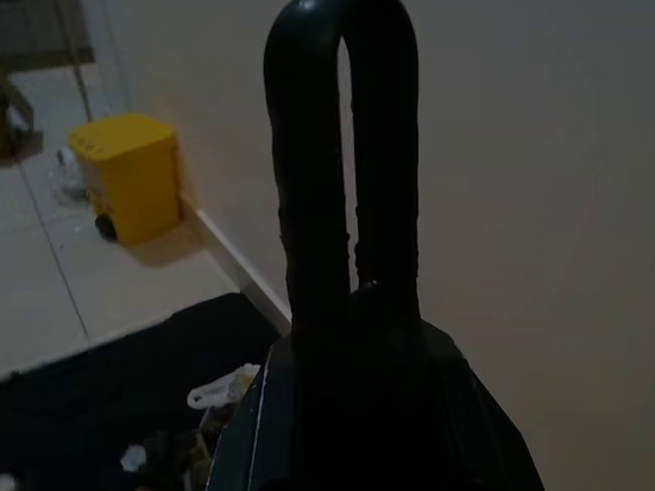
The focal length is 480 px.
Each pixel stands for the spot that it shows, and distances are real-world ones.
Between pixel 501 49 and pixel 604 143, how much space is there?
0.109 metres

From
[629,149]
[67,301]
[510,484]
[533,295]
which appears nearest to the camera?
[510,484]

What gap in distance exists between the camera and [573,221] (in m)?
0.381

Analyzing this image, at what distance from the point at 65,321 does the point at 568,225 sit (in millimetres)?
956

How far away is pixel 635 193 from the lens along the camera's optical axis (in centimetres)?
33.7

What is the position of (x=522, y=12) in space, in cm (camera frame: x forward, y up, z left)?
(36.0, 17.2, -14.4)

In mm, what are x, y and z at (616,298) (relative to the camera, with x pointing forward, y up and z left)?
(372, -41, -221)

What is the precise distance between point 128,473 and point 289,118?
32.24 inches

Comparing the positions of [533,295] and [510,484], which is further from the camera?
[533,295]

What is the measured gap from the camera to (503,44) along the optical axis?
382mm

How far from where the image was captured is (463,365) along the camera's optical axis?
0.078 m

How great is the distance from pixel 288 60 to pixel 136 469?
0.809 meters

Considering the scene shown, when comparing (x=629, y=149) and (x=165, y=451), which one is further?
(x=165, y=451)

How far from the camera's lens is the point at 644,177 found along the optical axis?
329mm

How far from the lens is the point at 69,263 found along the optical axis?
1.124m

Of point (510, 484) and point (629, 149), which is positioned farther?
point (629, 149)

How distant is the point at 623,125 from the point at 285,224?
0.340m

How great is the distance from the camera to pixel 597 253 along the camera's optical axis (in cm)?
37.3

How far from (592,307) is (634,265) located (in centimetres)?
5.2

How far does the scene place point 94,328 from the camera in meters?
0.965

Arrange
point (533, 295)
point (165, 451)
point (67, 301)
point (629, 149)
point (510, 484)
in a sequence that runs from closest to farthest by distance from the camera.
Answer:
point (510, 484)
point (629, 149)
point (533, 295)
point (165, 451)
point (67, 301)

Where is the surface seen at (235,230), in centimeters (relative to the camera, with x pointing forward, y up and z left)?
(101.7, 3.2, 19.5)

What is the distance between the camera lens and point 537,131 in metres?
0.381
